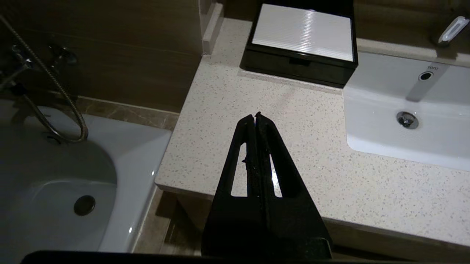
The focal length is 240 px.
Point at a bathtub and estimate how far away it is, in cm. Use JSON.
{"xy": [55, 176], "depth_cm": 96.8}
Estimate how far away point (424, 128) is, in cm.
63.8
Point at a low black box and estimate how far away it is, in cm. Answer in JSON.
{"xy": [301, 54], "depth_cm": 45.8}
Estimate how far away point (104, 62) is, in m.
0.619
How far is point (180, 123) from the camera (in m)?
0.448
